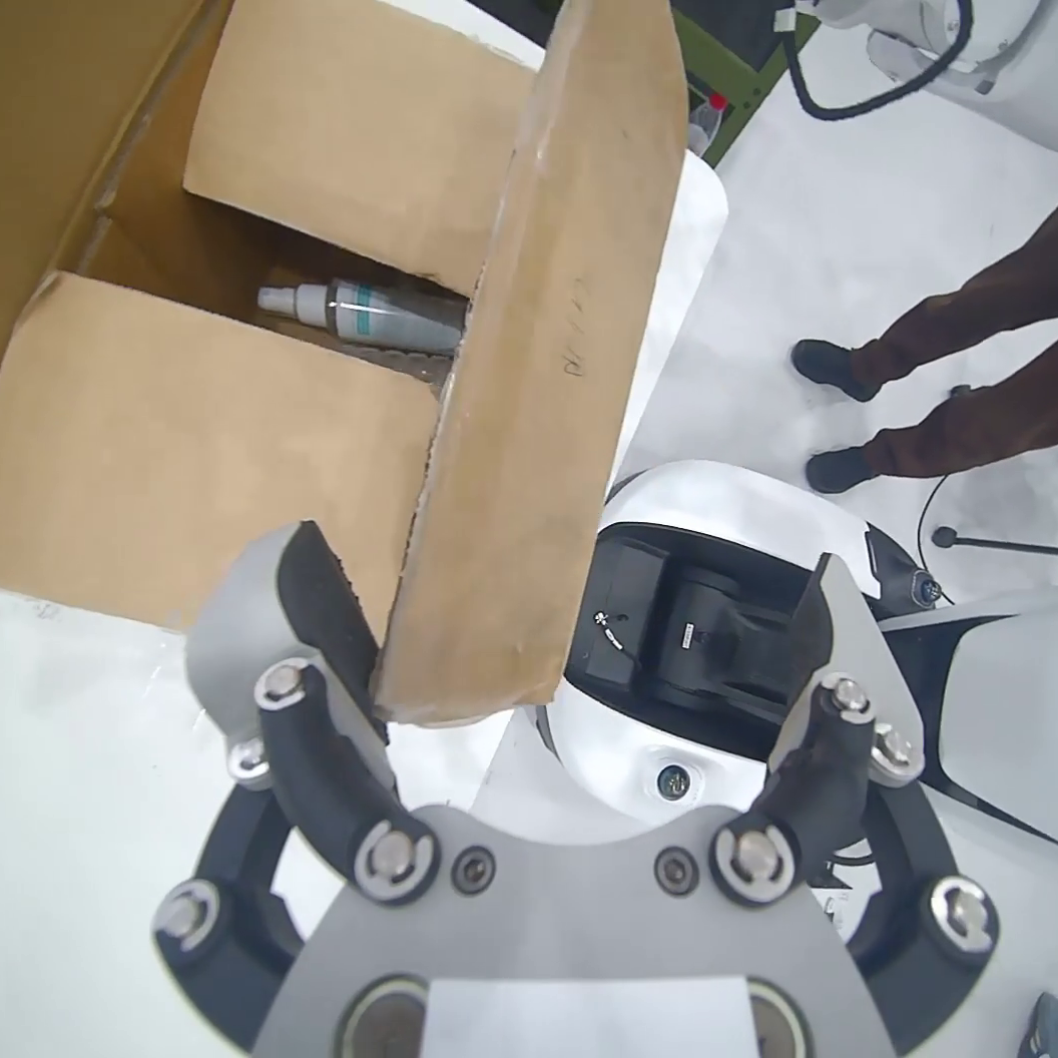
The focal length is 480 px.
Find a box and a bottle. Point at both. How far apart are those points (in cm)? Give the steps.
Box: pixel (150, 431), depth ≈ 16.6 cm
Bottle: pixel (360, 314), depth ≈ 31.6 cm
Gap across the image ≈ 11.1 cm
Depth gap = 31.6 - 16.6 = 15.0 cm
Distance = √(gap across the image² + depth gap²) = √(11.1² + 15.0²) = 18.7 cm
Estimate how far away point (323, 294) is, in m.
0.315
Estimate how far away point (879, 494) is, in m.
1.312
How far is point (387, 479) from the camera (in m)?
0.197
